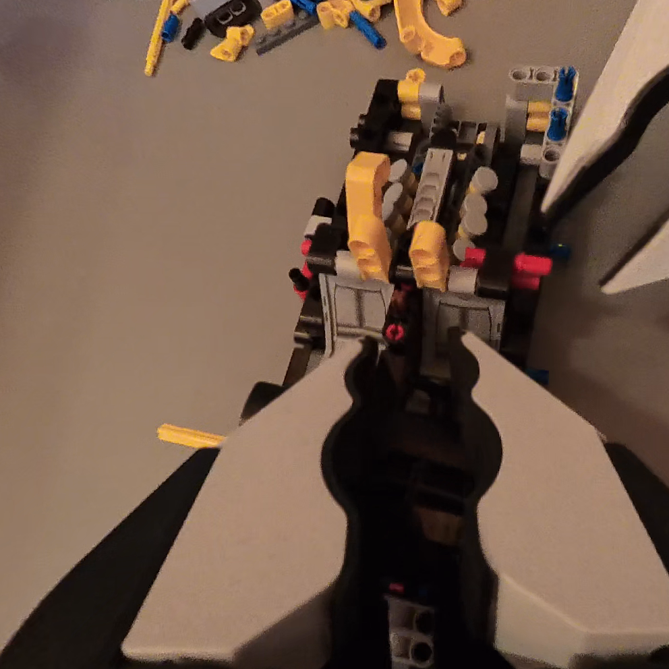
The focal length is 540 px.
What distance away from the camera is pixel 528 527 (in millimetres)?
72

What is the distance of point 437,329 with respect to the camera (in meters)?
0.156

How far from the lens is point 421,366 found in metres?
0.159

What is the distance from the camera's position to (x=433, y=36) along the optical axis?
247 mm

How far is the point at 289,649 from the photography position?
64 millimetres

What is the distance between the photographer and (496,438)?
9.3 cm

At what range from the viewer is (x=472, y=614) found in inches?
2.82
